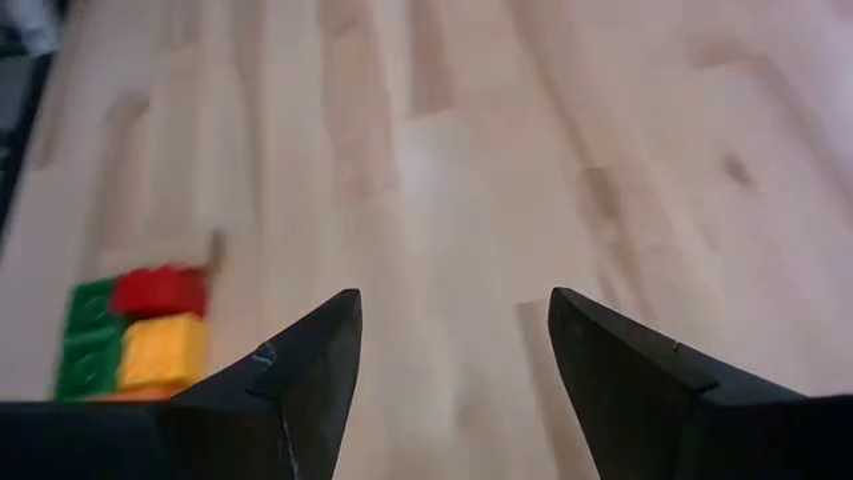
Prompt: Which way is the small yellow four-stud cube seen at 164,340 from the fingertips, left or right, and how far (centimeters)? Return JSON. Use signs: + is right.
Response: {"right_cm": -14.2}

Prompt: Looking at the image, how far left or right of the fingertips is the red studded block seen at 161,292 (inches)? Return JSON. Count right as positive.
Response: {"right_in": -5.7}

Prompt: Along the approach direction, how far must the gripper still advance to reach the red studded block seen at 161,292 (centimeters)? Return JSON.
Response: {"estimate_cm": 10.0}

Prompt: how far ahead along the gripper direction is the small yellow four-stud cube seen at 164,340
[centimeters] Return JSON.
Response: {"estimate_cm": 8.8}

